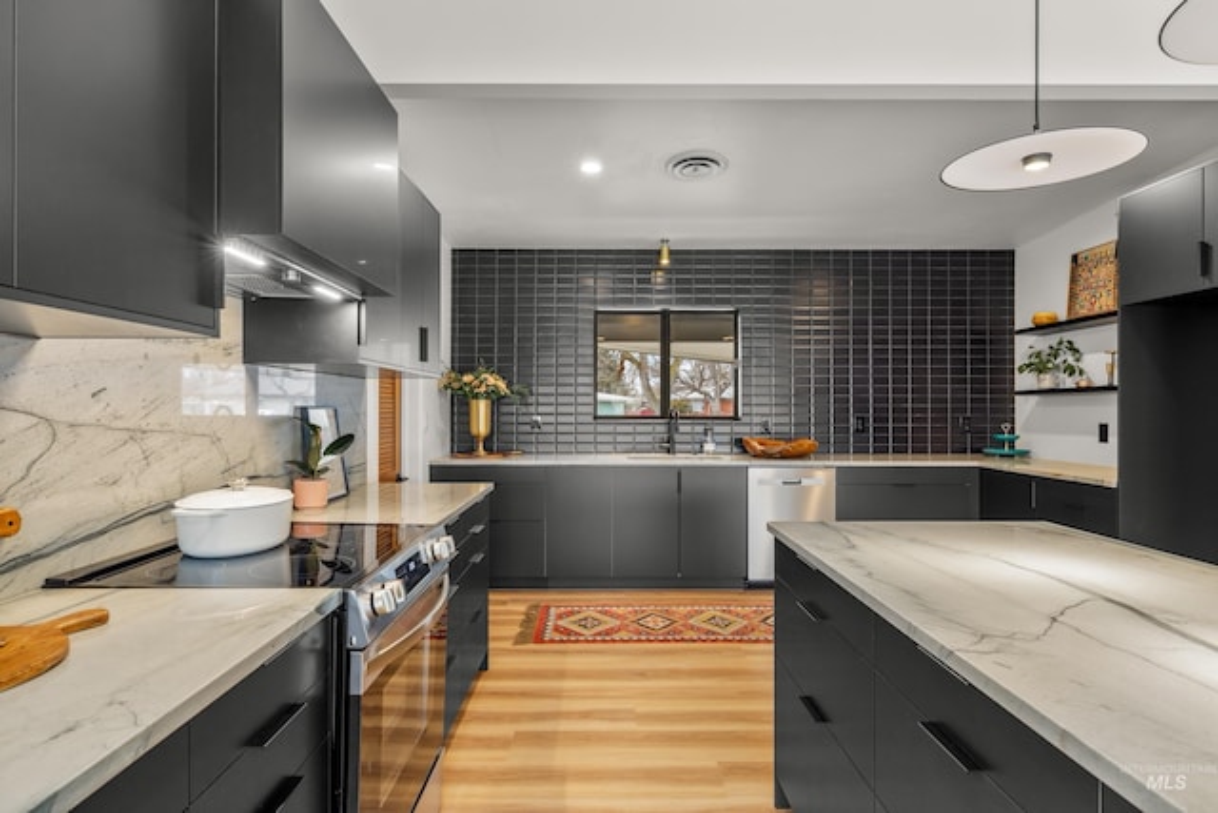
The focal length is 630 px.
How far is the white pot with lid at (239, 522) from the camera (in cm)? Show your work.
Endpoints: (175, 528), (292, 514)
True span ≈ 28.4 cm
Span in the image = sqrt((292 - 175)^2 + (528 - 514)^2) = 118 px
Depth = focal length * true span / span in the image = 630 * 28.4 / 118 = 151.6 cm
